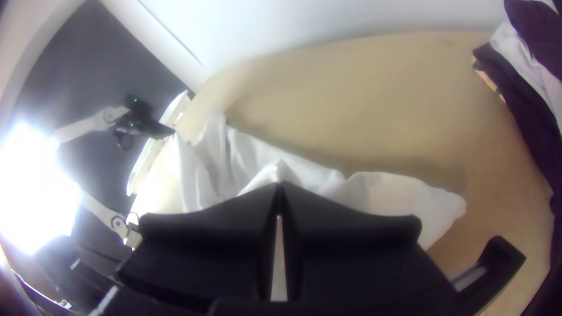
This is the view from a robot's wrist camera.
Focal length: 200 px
Work out which of point x=117, y=186 and point x=276, y=158 is closer to the camera.
Answer:
point x=276, y=158
From where this photo was taken, how far away is point x=322, y=11 in cm? Just the number.
Answer:
53.3
At what distance from the camera does point x=246, y=171 appear in cm? Just the number.
Answer:
32.9
point x=290, y=14 vs point x=314, y=106, which is further away
Answer:
point x=290, y=14
